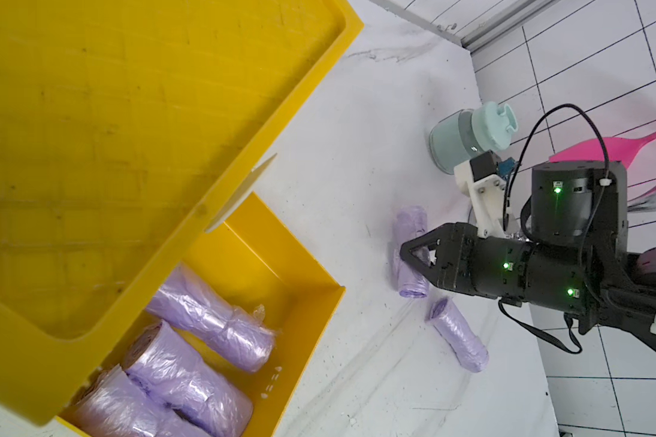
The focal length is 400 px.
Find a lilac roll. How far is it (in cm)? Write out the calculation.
Pixel: (444, 316)
Edge pixels: (434, 302), (482, 369)
Span in pixels = sqrt((482 - 434)^2 + (369 - 302)^2) = 82 px
Real span ≈ 10.5 cm
Depth = focal length * real span / span in pixels = 400 * 10.5 / 82 = 51.2 cm
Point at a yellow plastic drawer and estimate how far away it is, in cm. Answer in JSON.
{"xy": [33, 57], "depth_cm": 10.1}
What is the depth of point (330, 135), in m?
0.481
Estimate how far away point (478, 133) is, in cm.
55.4
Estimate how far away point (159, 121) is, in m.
0.119
